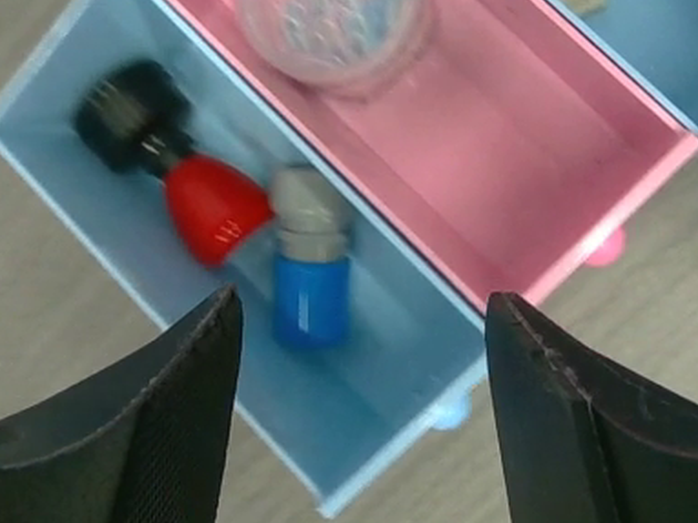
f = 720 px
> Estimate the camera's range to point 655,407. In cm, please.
8.4 centimetres
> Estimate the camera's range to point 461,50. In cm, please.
26.2 centimetres
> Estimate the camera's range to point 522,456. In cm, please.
11.5 centimetres
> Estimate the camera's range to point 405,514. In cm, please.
28.8 centimetres
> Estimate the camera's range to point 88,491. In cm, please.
7.1 centimetres
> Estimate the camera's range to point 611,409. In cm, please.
8.4 centimetres
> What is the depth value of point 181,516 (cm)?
10.5 centimetres
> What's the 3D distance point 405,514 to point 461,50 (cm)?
18.2 centimetres
